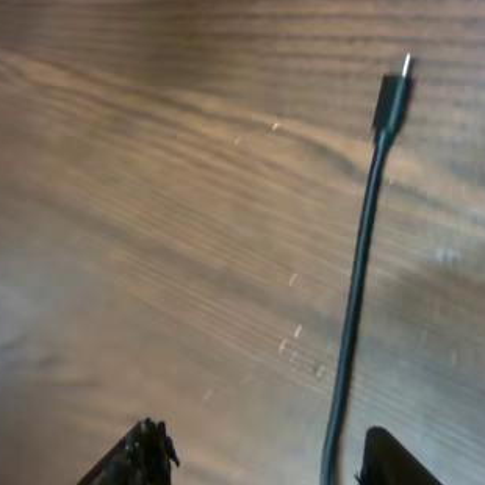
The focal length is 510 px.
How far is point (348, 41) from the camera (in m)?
0.195
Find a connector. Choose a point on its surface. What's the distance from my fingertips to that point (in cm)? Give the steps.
Where the fingertips would meet: at (271, 451), depth ≈ 9.5 cm
Connector: at (396, 82), depth ≈ 18.5 cm
Ahead = object depth - fingertip depth = 18.5 - 9.5 = 9.0 cm
Right of the fingertips ≈ 4.5 cm
Down from the fingertips ≈ -10.2 cm
Straight-line distance = √(ahead² + right² + down²) = √(9.0² + 4.5² + (-10.2)²) = 14.3 cm
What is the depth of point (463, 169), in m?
0.181
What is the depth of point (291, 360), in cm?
22.3
